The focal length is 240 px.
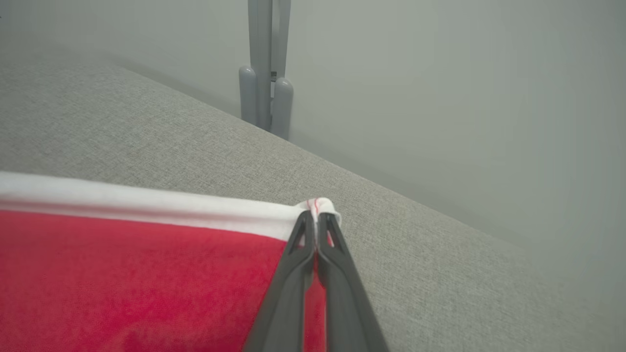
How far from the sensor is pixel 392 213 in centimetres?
19.7

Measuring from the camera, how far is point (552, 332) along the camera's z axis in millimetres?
158

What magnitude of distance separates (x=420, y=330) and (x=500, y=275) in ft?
0.304

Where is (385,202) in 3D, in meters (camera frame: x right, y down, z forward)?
(0.061, 0.006, 0.206)

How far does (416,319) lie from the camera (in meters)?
0.142

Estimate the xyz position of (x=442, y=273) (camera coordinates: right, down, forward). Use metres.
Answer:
(0.091, 0.055, 0.168)

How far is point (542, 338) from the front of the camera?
0.153 metres

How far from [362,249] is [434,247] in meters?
0.060

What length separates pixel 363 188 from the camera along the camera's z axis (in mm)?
212

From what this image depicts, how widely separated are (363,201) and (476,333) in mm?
114

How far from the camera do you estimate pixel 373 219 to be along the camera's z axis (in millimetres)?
189

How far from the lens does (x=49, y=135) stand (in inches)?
6.50

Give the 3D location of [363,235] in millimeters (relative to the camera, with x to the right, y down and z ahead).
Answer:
(36, 29, 174)

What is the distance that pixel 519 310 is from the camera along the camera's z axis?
0.163 meters

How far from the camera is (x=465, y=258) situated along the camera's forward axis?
18.2 cm

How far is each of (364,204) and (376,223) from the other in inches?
0.77
